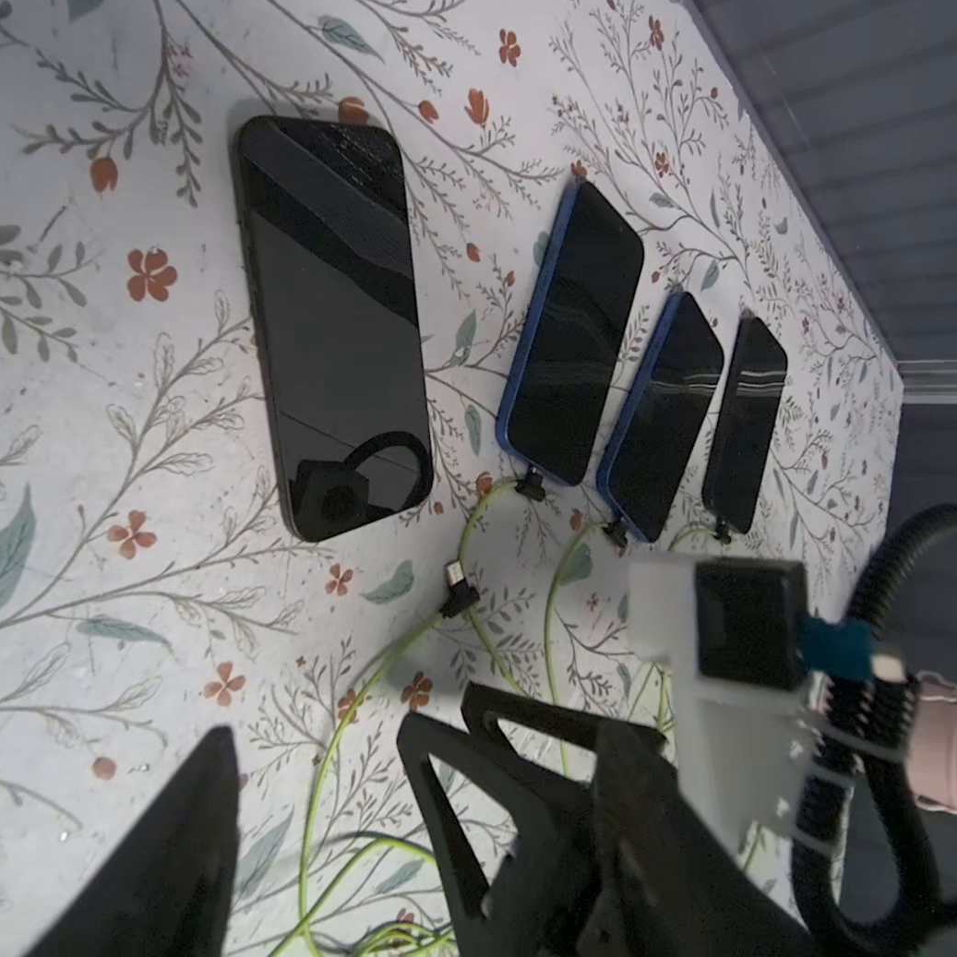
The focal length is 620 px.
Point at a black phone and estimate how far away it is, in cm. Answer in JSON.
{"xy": [759, 363], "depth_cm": 47.9}
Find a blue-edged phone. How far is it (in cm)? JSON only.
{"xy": [662, 416], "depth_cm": 39.2}
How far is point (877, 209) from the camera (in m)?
0.59
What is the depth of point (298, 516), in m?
0.23
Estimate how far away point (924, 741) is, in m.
0.53
